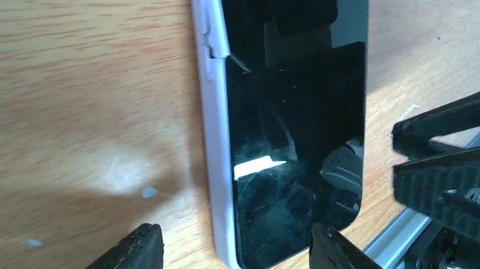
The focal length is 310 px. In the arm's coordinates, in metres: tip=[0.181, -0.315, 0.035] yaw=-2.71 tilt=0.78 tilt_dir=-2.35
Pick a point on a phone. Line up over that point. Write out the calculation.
Phone: at (280, 7)
Where the gripper would land: (188, 212)
Error right in the picture ~ 0.029 m
Error up in the picture ~ 0.073 m
Picture right, in the arm's axes = (cos(yaw), sin(yaw)) = (cos(-2.71), sin(-2.71)) = (-0.908, -0.418)
Picture up, in the arm's axes = (-sin(yaw), cos(yaw)) = (0.418, -0.908)
Move = error right * picture right + error up * picture up = 0.029 * (-0.908, -0.418) + 0.073 * (0.418, -0.908) = (0.004, -0.078) m
Target = tip + move = (0.181, -0.315) + (0.004, -0.078) = (0.185, -0.393) m
Length of the move = sqrt(0.004**2 + (-0.078)**2) = 0.078 m
Lined up to begin with (within 0.02 m)? 0.078 >= 0.02, so no
